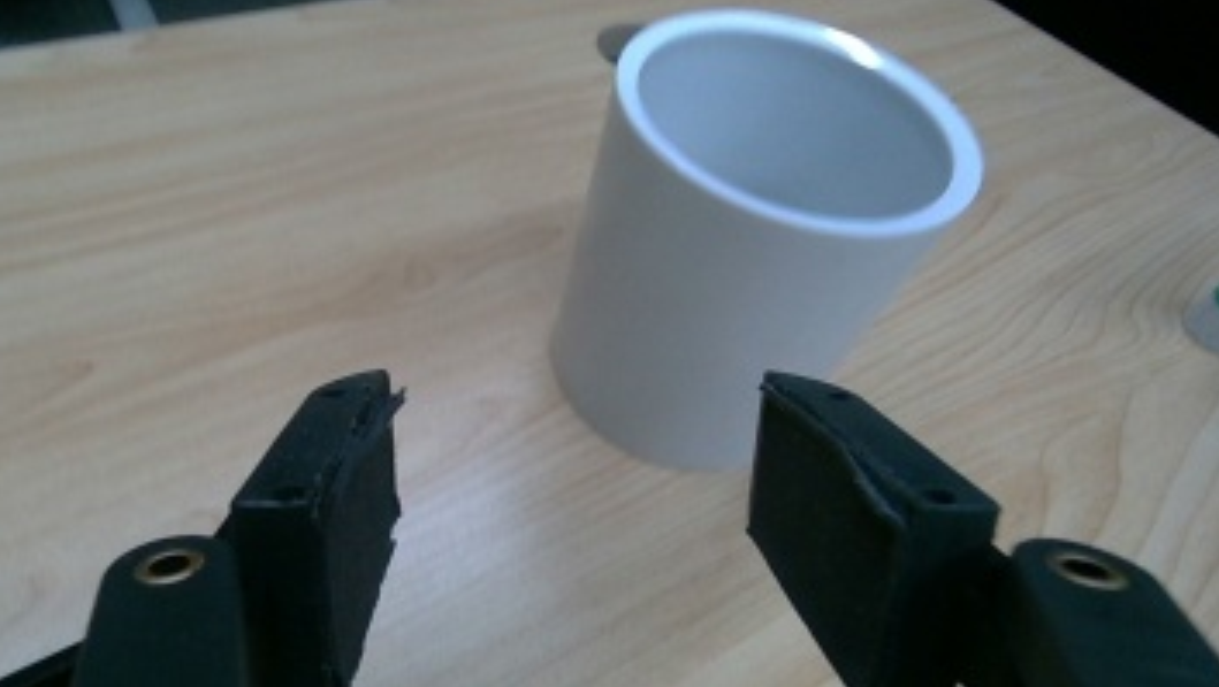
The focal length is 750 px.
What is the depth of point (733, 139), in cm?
21.8
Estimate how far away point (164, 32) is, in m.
0.328
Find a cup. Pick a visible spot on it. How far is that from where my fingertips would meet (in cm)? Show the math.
Where the fingertips would meet: pixel (565, 436), depth ≈ 11.4 cm
Cup: pixel (751, 233), depth ≈ 15.3 cm
Ahead = object depth − fingertip depth = 15.3 − 11.4 = 3.9 cm
Right of the fingertips ≈ 4.1 cm
Down from the fingertips ≈ -3.9 cm
Total distance = √(ahead² + right² + down²) = √(3.9² + 4.1² + (-3.9)²) = 6.9 cm
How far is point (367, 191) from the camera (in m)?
0.281
